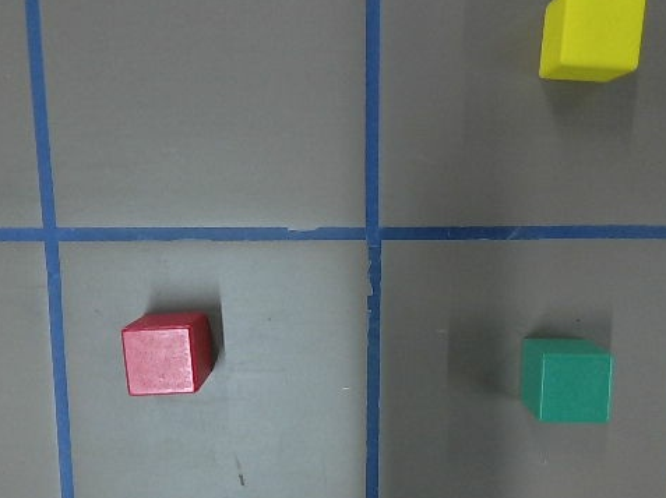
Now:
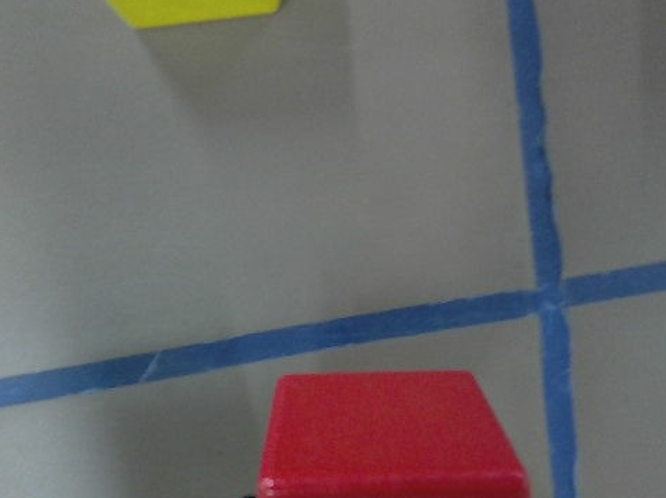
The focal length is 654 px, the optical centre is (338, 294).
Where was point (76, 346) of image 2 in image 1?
[483, 216]
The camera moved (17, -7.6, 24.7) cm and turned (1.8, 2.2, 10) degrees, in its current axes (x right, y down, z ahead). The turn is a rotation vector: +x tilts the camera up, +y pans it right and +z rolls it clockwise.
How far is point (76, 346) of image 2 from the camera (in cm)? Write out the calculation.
Match in image 1: (483, 216)
Lens distortion: small
With the camera's turn undone = (483, 216) rotated by (-1.8, -2.2, -10) degrees = (443, 216)
Parallax in x = 443 - 76 = 367 px
Pixels from centre = 443 - 338 = 105 px
Depth = (focal length * move right - pixels from centre * move ahead) / parallax = (654 * 17 - 105 * 24.7) / 367 = (11118 - 2593.5) / 367 = 8524.5 / 367 = 23.2 cm
